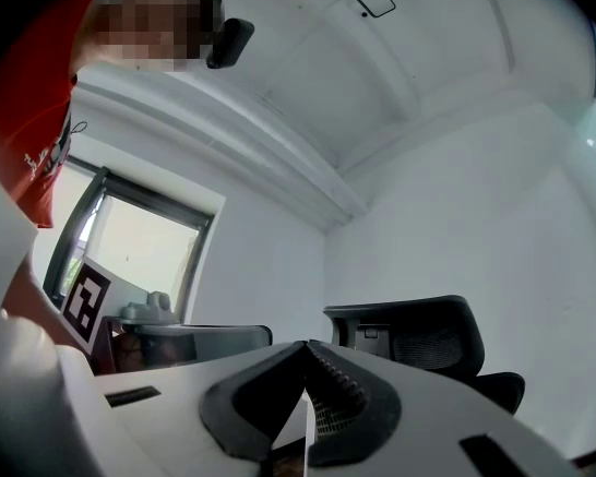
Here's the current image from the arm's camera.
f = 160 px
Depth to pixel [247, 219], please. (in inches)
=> I'd say 49.0 in.
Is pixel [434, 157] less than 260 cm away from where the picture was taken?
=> yes
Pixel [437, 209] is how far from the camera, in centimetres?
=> Somewhere near 109.6 cm.
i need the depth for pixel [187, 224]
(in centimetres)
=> Its depth is about 122.9 cm.
